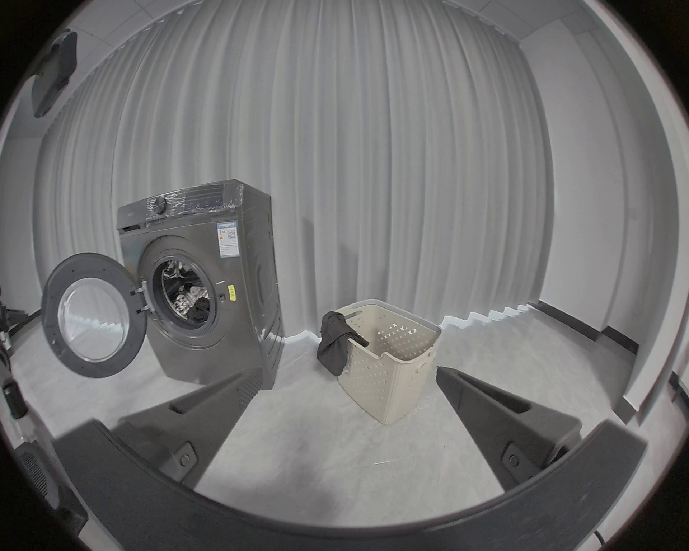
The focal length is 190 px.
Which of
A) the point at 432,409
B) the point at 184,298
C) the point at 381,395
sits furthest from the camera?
the point at 184,298

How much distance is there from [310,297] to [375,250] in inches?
18.12

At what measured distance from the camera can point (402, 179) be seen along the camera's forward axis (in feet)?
2.953

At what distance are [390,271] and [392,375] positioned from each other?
638 mm

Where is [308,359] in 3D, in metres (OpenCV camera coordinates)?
(-0.199, 0.458, 0.941)

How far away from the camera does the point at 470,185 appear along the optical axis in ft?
3.081

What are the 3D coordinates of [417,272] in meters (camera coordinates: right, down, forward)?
(0.428, -0.015, 1.071)

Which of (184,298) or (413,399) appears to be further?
(184,298)

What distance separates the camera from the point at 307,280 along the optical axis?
1.048m

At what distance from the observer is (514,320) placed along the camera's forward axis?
119.5 cm

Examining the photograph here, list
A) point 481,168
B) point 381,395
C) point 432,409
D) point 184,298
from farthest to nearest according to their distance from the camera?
1. point 481,168
2. point 184,298
3. point 432,409
4. point 381,395

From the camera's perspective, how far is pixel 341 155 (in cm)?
86.3

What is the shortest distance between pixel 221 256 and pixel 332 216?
0.605 m

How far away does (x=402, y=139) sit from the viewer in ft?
2.746

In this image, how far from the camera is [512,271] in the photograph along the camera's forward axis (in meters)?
1.134

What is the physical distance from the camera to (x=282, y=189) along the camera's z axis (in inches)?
34.40

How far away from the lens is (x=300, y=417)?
601mm

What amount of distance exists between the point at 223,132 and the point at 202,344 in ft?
3.703

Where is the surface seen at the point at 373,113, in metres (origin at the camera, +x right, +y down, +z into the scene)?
(0.148, -0.851, 0.782)

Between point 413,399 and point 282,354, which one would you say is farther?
point 282,354

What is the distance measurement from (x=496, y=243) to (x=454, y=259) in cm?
39.2

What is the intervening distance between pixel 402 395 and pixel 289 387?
1.688ft
